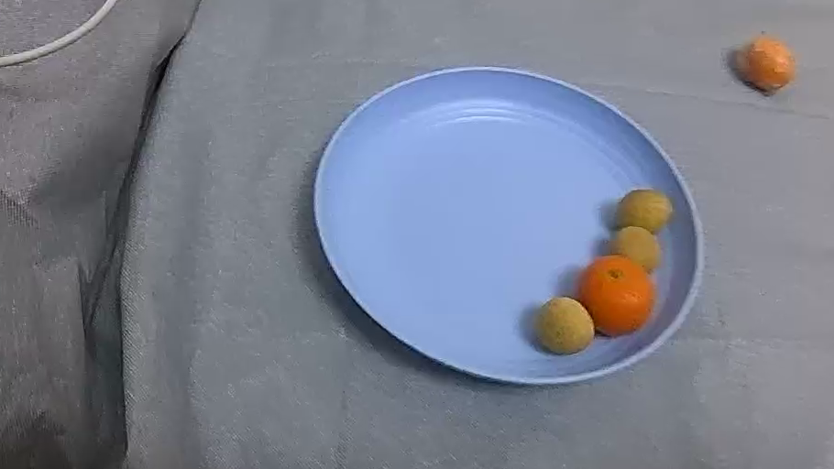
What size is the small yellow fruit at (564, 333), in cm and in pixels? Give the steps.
Actual size: about 2.6 cm
Endpoints: (564, 297), (564, 354)
Size in pixels = 354 - 297 = 57 px
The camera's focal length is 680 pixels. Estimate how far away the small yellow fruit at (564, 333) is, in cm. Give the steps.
Depth = focal length * actual size / size in pixels = 680 * 2.6 / 57 = 31.0 cm
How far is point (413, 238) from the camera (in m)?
0.335
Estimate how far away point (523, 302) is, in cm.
31.7
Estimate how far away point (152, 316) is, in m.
0.287
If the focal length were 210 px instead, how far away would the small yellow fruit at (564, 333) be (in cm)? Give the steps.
Depth = focal length * actual size / size in pixels = 210 * 2.6 / 57 = 9.6 cm
